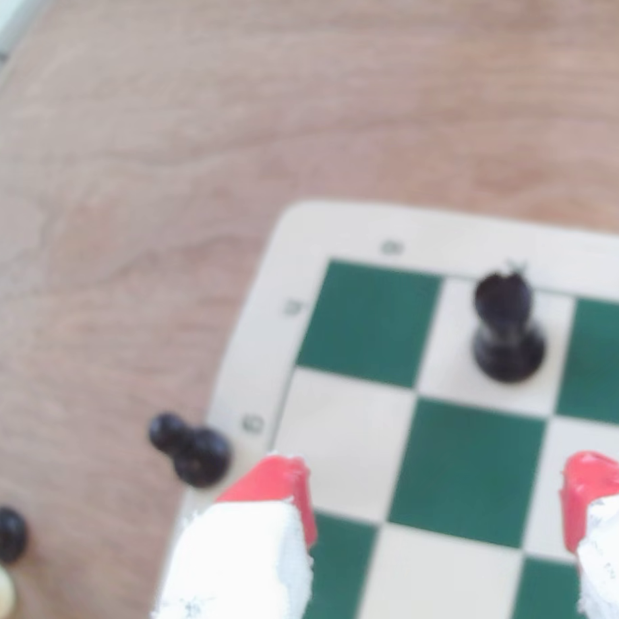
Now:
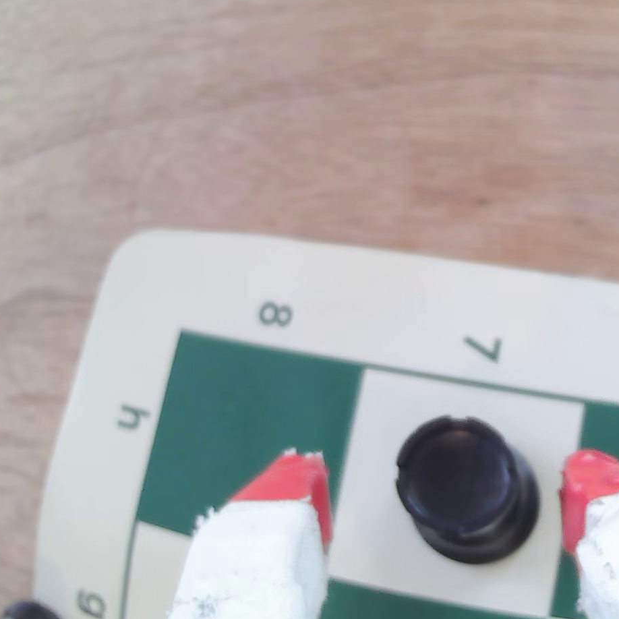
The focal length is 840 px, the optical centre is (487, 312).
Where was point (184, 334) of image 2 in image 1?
[332, 260]
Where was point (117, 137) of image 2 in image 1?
[281, 145]
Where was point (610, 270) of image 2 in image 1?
[592, 226]
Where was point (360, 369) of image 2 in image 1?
[443, 278]
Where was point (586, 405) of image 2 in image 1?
[576, 299]
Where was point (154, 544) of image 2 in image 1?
[307, 380]
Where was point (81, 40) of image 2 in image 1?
[245, 82]
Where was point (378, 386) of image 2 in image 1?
[454, 287]
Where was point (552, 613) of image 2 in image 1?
[554, 412]
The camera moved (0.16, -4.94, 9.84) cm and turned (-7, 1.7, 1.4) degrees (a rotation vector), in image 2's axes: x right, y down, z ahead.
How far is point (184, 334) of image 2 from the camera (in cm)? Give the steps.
Same point in image 1: (332, 260)
Lens distortion: too large to triangulate
Depth by eye ≈ 14.7 cm
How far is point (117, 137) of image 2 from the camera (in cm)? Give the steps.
Same point in image 1: (281, 145)
Lens distortion: too large to triangulate
Depth by eye ≈ 16.4 cm
